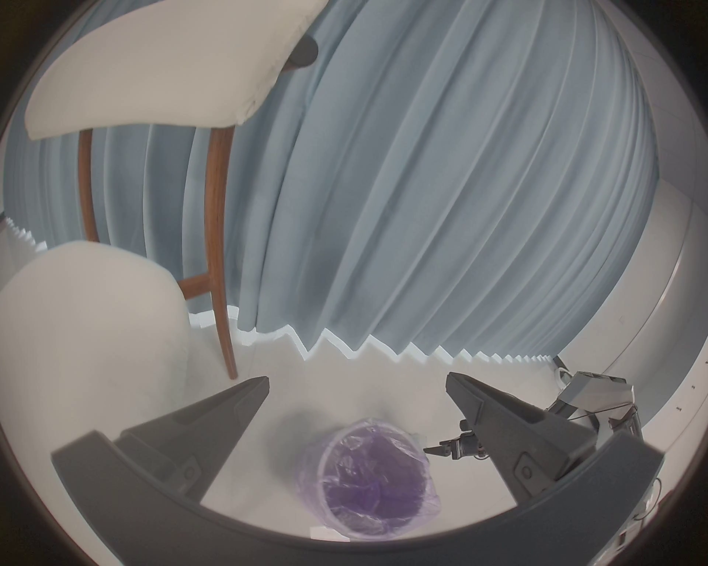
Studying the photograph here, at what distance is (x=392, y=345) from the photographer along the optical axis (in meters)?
0.81

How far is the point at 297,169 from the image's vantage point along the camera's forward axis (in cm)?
34.9

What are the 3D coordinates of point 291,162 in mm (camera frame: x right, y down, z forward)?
(-124, -245, 338)

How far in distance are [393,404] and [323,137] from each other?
82.5 cm

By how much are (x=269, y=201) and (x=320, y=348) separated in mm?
553

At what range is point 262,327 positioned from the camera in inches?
24.18

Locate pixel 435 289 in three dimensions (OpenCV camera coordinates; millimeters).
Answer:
(289, 19, 642)

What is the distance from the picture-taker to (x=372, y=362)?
29.76 inches

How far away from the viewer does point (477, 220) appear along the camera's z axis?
506 millimetres

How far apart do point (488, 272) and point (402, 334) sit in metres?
0.41

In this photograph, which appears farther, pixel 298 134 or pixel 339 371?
pixel 339 371

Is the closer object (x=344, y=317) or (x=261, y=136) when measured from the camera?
(x=261, y=136)

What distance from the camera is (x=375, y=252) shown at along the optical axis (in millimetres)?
575

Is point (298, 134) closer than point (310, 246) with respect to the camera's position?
Yes

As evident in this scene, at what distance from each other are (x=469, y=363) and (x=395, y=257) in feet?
2.93

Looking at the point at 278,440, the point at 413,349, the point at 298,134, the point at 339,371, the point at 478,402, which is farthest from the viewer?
the point at 413,349

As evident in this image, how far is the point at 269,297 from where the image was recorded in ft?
1.80

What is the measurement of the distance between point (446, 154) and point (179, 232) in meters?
0.73

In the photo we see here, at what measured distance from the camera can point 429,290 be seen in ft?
2.15

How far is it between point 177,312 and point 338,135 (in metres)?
0.44

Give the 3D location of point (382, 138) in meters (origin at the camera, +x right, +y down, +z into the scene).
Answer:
(0.064, -0.319, 0.356)

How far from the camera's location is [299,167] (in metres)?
0.35

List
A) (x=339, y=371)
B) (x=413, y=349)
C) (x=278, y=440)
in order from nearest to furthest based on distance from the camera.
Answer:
(x=278, y=440) → (x=339, y=371) → (x=413, y=349)
